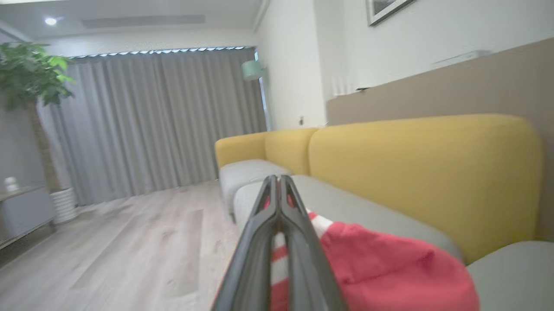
### Quick one: depth of the spot at (223, 151)? Round it.
2.7 m

### Quick one: depth of the spot at (434, 71)? Round it.
0.9 m

### Quick one: depth of the spot at (233, 41)? Round it.
3.3 m

### Quick one: depth of the spot at (384, 13)? Round it.
1.4 m

### Quick one: depth of the spot at (314, 169)? Round it.
1.5 m

### Quick one: depth of the spot at (95, 176)? Round it.
2.9 m

